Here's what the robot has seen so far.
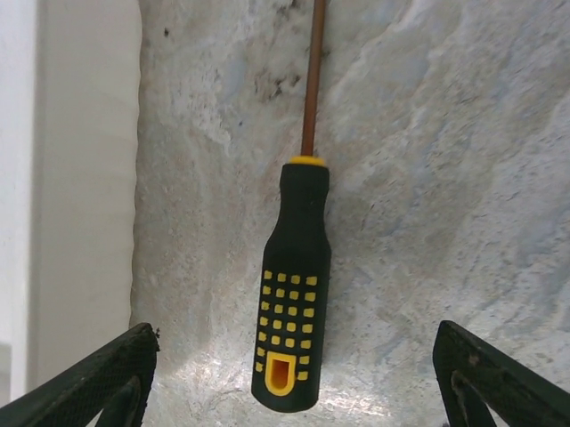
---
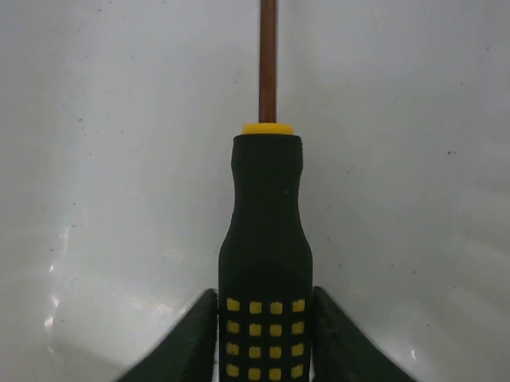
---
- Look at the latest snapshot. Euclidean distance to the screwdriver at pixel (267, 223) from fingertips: 1.4 in
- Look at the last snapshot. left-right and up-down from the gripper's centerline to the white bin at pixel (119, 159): 2.0 in to the left, 1.4 in up
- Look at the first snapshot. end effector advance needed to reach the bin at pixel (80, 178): 1.5 in
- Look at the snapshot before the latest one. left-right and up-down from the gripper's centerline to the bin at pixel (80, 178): 2.9 in to the left, 1.3 in up
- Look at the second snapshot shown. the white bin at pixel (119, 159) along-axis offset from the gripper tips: 1.2 in
